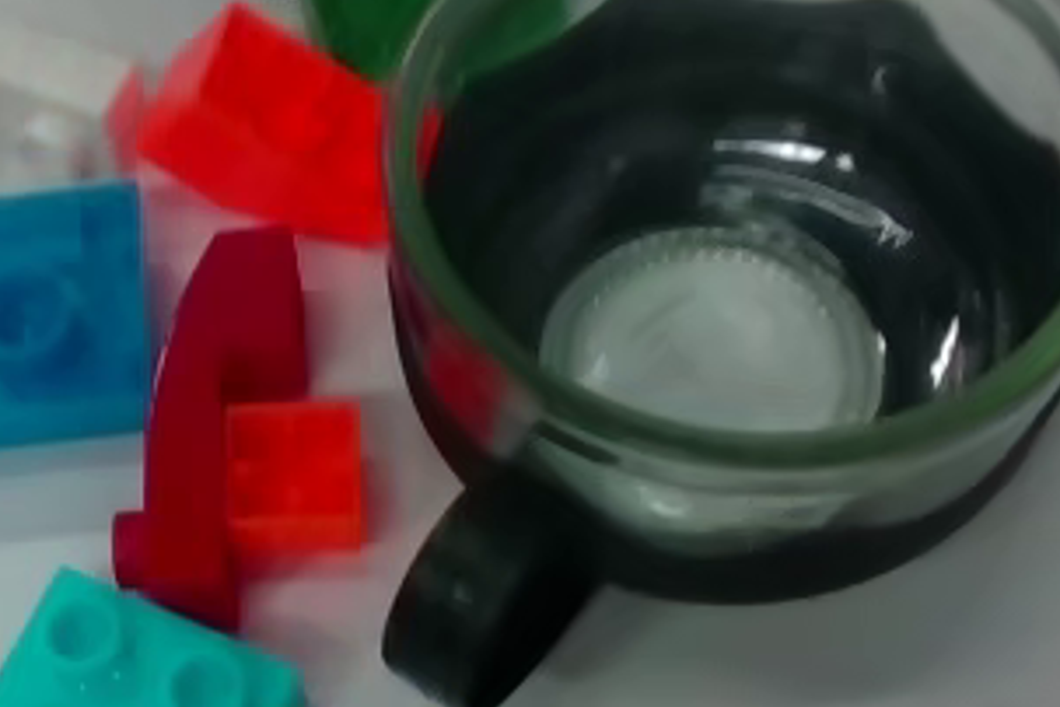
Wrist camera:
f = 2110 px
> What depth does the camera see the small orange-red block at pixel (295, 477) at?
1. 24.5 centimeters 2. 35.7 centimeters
1.
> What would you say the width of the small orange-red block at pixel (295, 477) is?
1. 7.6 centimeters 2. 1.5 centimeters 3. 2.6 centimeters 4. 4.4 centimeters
2.
